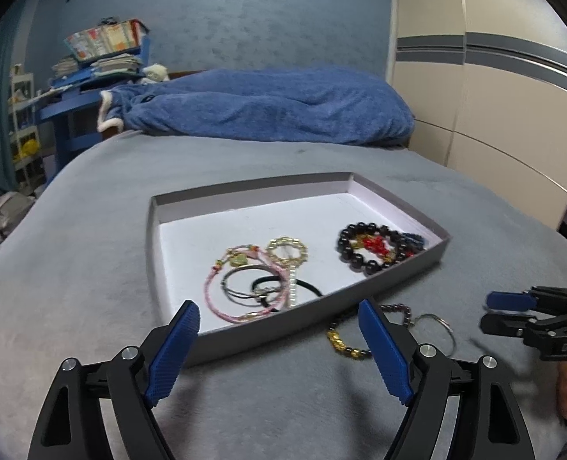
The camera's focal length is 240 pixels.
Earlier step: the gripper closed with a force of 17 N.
- Say how much deeper the blue blanket located at (265,105) sits than point (182,410). No need to be exact.
- Approximately 0.78 meters
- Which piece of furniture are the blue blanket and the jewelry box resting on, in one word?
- Bed
- What's the depth to point (460,164)? No need to be exact.
- Approximately 1.20 meters
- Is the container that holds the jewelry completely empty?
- No, it has several bracelets in it.
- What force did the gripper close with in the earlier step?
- The gripper closed with a force of 17 N.
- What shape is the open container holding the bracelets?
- a shallow rectangle
